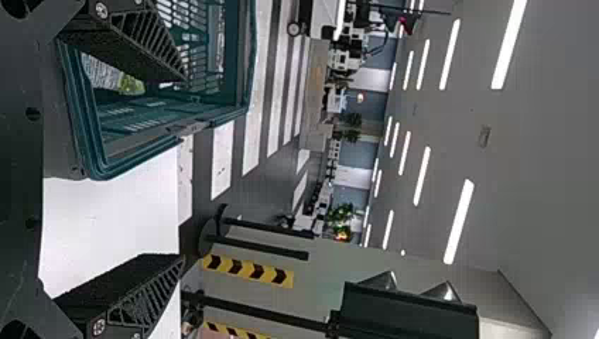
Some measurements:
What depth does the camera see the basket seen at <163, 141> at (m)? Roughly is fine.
The basket seen at <163, 141> is at a depth of 0.3m.
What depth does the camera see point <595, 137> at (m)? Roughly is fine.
Point <595, 137> is at a depth of 2.1m.
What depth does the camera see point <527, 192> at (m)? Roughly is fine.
Point <527, 192> is at a depth of 2.7m.
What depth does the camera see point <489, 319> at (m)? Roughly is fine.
Point <489, 319> is at a depth of 2.2m.
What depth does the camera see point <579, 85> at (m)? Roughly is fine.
Point <579, 85> is at a depth of 2.3m.
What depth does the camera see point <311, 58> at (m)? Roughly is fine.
Point <311, 58> is at a depth of 6.3m.
